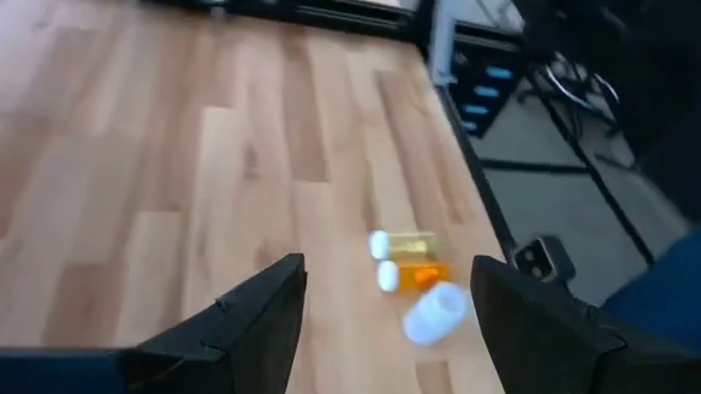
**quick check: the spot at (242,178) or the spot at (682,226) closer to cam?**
the spot at (242,178)

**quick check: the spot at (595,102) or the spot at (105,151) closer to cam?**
the spot at (105,151)

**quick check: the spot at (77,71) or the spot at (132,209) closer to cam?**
the spot at (132,209)

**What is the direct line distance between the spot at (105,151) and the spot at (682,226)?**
104.4 inches

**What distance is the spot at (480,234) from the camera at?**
17.0 inches

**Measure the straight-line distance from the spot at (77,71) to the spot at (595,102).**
106.8 inches

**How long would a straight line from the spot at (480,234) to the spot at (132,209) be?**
13.8 inches

